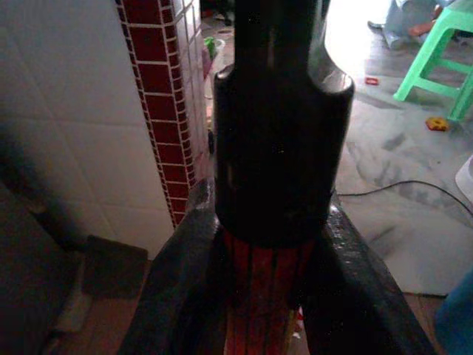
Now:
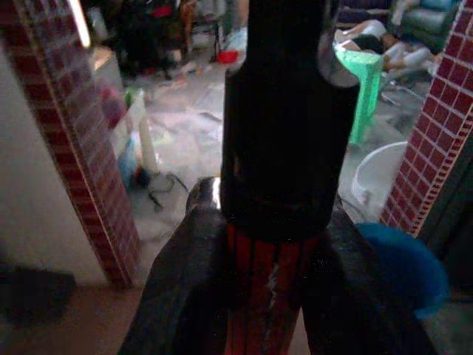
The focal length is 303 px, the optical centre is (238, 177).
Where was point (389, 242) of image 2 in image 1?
out of view
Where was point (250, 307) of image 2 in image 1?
on the gripper
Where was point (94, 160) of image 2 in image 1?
[194, 132]
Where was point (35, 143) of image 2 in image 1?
[135, 109]
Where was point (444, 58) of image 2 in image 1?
out of view
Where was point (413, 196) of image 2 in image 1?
out of view
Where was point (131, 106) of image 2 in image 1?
[214, 59]
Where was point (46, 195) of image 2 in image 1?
[134, 170]
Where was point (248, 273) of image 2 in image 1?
on the gripper
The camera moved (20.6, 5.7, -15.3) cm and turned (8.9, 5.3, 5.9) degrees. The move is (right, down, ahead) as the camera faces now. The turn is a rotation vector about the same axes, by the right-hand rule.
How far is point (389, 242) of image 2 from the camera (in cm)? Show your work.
Match in image 1: out of view, so can't triangulate
Estimated depth ≈ 83.7 cm
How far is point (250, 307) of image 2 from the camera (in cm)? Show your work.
Match in image 1: it moves with the camera, so can't triangulate
Estimated depth ≈ 7.2 cm
